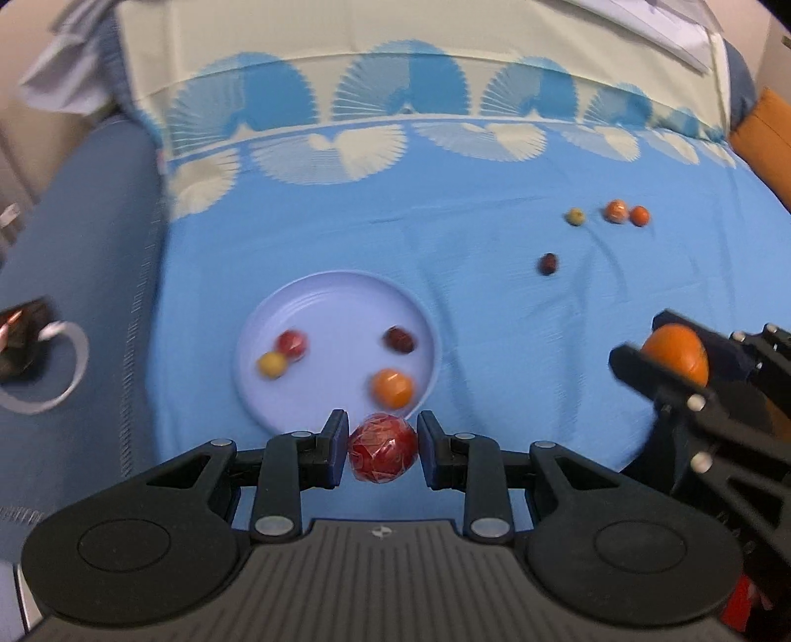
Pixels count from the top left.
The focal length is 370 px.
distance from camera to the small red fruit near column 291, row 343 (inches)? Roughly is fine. 14 inches
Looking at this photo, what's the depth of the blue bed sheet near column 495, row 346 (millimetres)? 375 millimetres
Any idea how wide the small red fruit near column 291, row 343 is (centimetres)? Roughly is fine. 3 centimetres
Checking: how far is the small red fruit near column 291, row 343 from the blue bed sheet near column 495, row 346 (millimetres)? 208 millimetres
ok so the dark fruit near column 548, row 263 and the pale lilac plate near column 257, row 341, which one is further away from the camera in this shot The dark fruit
